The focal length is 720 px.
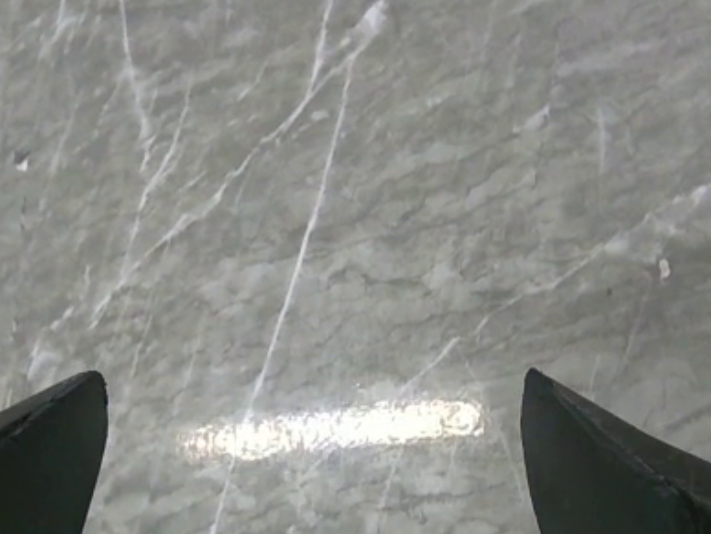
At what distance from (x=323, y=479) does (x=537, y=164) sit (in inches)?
6.33

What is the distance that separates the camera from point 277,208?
35.3 centimetres

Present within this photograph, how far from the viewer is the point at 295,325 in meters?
0.330

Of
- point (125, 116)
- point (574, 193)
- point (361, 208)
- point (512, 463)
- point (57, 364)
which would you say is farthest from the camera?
point (125, 116)

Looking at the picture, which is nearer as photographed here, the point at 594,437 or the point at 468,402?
the point at 594,437

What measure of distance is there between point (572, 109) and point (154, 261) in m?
0.216

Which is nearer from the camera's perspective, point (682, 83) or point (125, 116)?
point (682, 83)

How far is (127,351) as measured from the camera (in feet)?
1.195

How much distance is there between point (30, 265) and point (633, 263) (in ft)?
1.059

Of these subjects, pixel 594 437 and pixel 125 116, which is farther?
pixel 125 116

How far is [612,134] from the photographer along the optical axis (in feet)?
0.975

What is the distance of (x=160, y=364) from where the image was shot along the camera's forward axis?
1.161 ft

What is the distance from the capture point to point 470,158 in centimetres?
32.0

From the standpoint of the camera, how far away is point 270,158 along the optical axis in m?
0.363

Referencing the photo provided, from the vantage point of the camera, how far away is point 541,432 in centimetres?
13.5

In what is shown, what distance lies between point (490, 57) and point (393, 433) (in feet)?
0.565

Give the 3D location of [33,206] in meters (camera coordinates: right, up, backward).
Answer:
(-0.191, 0.036, -0.423)

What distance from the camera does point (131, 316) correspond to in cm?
37.0

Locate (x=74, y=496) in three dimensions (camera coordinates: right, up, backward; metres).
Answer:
(-0.052, -0.042, -0.129)

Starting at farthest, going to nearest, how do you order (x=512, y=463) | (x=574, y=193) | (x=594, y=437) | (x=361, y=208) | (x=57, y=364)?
(x=57, y=364), (x=361, y=208), (x=574, y=193), (x=512, y=463), (x=594, y=437)

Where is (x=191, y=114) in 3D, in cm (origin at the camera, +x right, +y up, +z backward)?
(-8.9, 8.2, -39.3)

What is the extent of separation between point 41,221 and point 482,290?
266mm

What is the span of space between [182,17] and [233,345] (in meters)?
0.200
